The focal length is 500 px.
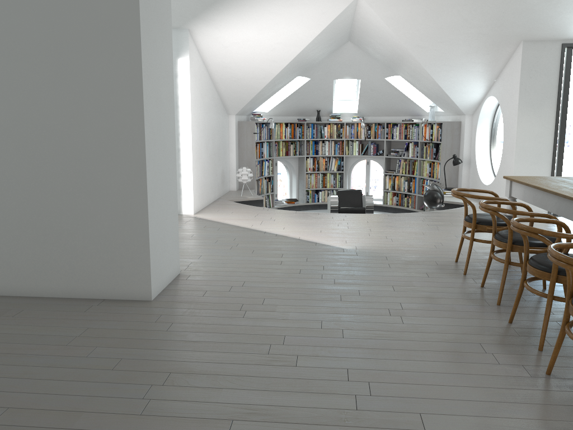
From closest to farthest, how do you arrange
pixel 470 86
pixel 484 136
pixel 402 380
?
pixel 402 380 → pixel 470 86 → pixel 484 136

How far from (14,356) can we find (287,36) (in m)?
5.43

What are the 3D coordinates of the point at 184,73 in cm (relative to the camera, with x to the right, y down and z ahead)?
(-142, -177, 696)

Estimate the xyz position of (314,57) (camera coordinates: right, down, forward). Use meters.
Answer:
(0.50, -2.52, 8.80)

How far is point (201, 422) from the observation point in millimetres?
2224

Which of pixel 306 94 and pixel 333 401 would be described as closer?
pixel 333 401

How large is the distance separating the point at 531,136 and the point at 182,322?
19.1 ft

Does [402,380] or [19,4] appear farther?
[19,4]

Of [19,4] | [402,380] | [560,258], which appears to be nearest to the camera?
[560,258]

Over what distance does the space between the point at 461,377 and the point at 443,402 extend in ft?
0.95

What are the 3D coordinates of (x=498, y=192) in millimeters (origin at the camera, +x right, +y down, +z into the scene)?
(3299, -112, 7706)

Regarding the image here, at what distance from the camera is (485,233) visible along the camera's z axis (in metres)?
6.03

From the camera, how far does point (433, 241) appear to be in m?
5.65

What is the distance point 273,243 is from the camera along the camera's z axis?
5512 mm

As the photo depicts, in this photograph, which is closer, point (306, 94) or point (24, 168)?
point (24, 168)

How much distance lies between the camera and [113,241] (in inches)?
146

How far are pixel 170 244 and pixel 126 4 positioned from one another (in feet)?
6.16

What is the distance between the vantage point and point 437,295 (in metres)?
3.87

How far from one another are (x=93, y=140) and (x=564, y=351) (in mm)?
3382

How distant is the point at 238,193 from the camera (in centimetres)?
945

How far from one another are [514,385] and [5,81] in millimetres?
3822

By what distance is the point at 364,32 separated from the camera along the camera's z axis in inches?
310

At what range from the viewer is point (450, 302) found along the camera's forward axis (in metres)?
3.72
